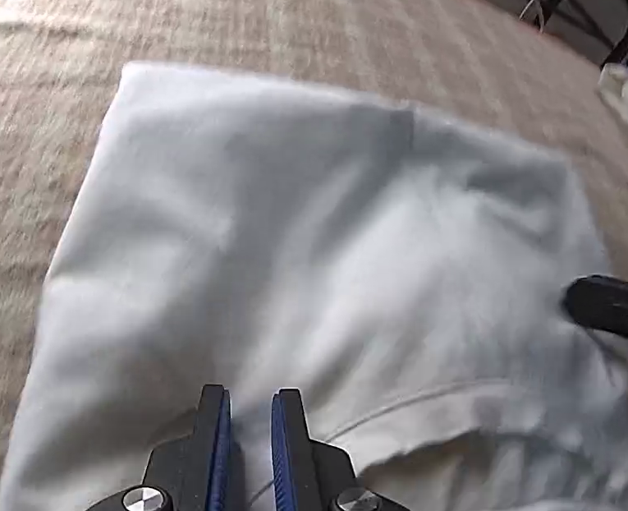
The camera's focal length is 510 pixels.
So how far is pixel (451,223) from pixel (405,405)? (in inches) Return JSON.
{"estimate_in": 3.1}
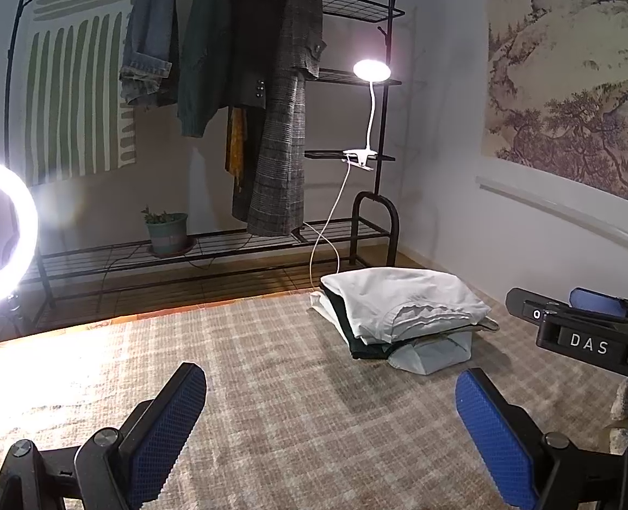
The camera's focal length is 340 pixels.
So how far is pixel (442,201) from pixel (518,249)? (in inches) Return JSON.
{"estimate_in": 18.9}
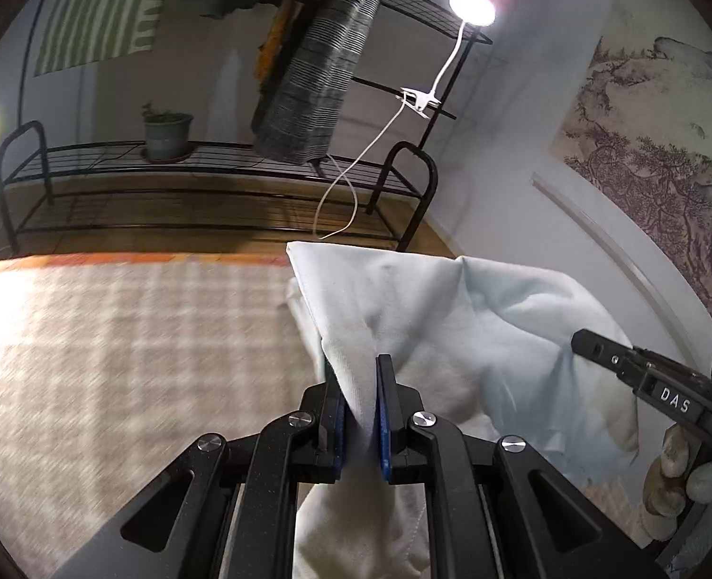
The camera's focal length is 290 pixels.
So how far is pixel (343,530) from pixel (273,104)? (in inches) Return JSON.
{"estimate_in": 26.7}
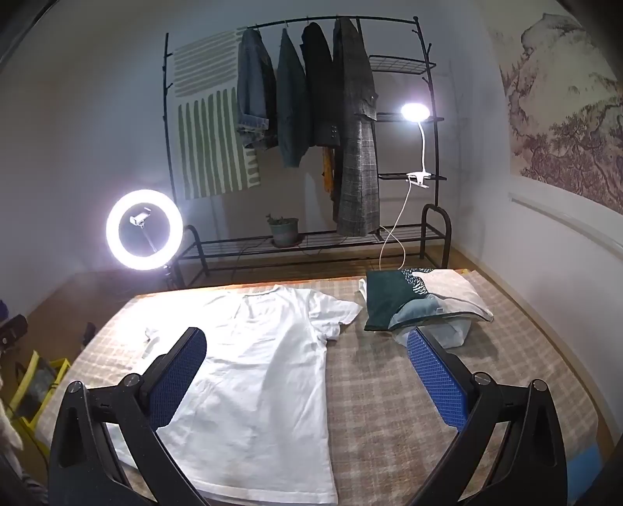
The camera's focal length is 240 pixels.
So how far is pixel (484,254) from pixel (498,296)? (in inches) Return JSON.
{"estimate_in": 35.8}
